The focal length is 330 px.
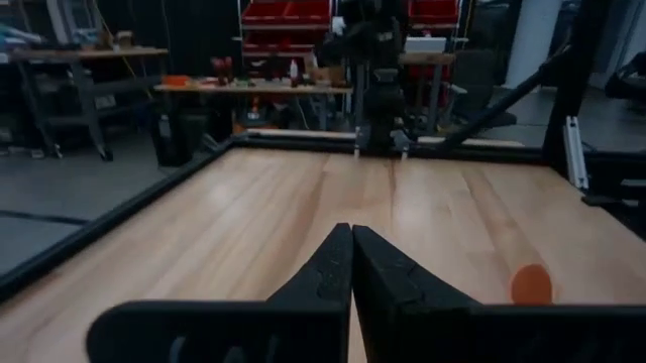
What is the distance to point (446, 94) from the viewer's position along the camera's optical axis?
3.293 metres

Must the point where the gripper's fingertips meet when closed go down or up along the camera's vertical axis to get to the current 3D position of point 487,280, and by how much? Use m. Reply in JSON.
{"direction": "down", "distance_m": 0.086}

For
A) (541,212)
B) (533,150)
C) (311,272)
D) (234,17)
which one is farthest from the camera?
(234,17)

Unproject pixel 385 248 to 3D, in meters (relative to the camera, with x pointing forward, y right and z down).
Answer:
(0.084, 0.015, 0.016)

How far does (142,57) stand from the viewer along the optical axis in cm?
388.5

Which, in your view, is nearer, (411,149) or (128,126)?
(411,149)

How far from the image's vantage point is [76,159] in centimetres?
331.6

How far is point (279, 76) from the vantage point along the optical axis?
134.89 inches

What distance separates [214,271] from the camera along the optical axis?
364 mm

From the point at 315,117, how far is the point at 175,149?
56.85 inches

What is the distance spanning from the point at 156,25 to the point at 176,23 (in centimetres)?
23.2

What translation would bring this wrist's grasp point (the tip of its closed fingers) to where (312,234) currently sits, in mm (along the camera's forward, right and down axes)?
(331, -28, 48)

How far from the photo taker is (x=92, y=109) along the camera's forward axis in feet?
10.656

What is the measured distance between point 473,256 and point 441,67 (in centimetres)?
285.2

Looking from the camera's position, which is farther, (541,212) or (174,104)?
(174,104)

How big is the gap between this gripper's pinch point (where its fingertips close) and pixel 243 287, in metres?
0.264

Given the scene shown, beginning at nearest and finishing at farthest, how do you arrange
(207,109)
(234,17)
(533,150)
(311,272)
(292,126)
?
(311,272) → (533,150) → (207,109) → (292,126) → (234,17)

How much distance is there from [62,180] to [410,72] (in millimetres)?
3336

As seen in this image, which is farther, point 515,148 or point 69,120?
point 69,120

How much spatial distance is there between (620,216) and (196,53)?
4708 millimetres

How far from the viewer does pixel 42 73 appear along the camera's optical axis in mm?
3217

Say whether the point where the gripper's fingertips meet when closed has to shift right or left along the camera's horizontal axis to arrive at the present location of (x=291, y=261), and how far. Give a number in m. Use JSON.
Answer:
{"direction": "left", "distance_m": 0.050}

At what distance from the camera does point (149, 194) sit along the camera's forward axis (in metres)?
0.532

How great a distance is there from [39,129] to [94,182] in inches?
45.21

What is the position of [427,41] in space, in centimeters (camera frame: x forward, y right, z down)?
(277.4, 87.1, -122.3)

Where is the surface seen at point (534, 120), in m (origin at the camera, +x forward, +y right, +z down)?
(3.625, 2.339, -0.722)

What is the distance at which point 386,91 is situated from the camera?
2.291 ft
